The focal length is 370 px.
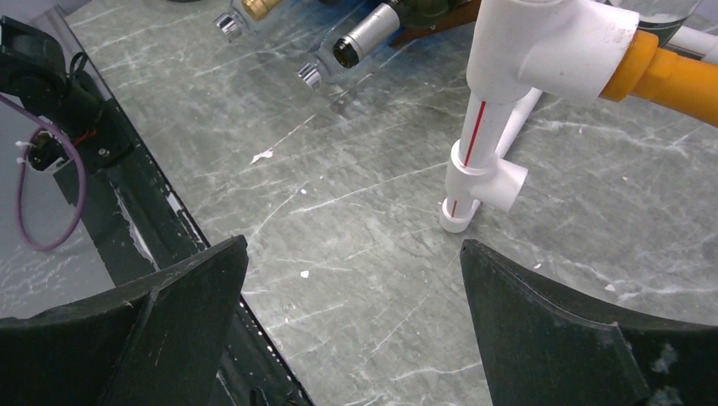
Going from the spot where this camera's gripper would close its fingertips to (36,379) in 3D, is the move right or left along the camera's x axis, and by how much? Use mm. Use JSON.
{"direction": "left", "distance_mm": 47}

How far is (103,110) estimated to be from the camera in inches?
21.86

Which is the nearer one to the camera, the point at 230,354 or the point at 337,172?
the point at 230,354

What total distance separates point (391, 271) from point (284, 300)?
0.13 metres

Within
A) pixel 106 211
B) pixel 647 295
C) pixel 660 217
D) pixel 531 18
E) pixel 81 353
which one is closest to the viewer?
pixel 81 353

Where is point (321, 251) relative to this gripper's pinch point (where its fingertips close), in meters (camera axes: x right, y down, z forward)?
(-0.047, 0.042, 0.292)

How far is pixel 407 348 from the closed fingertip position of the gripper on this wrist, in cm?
28.2

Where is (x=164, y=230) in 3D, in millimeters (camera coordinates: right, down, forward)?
(-262, 38, 477)

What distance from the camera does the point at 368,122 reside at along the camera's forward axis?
500 millimetres

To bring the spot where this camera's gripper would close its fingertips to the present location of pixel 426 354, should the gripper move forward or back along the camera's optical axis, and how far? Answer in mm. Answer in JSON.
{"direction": "forward", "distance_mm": 236}

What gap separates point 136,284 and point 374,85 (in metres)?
0.47

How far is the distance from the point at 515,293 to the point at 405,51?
50.8cm

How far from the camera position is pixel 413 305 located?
0.41m

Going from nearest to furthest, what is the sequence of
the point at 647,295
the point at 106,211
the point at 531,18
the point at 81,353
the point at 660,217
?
the point at 81,353 → the point at 531,18 → the point at 647,295 → the point at 660,217 → the point at 106,211

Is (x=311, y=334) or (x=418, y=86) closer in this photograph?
(x=311, y=334)

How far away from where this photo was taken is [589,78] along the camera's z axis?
0.14 m

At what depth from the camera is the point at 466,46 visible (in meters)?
0.53

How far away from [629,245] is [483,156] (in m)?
0.27

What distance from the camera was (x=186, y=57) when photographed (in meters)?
0.59

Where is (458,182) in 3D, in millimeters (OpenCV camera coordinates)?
(73, -15, 288)

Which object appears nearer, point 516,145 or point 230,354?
point 230,354

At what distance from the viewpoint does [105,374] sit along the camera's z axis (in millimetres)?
71

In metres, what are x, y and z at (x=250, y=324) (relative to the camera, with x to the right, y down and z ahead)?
(-0.132, 0.141, 0.419)

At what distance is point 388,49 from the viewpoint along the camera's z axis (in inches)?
21.38

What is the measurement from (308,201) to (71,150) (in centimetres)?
34.3

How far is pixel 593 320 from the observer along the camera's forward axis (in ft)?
0.22

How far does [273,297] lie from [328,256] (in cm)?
7.9
